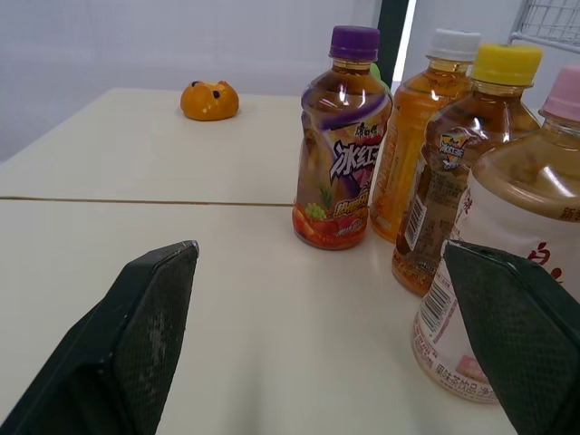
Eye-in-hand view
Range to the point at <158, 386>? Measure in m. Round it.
0.07

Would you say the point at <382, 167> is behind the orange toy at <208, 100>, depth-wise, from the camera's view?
nope

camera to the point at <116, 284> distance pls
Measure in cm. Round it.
7

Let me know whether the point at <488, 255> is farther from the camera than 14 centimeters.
nope

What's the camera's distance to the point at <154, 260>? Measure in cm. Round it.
8

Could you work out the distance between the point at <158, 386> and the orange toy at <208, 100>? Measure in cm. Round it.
48

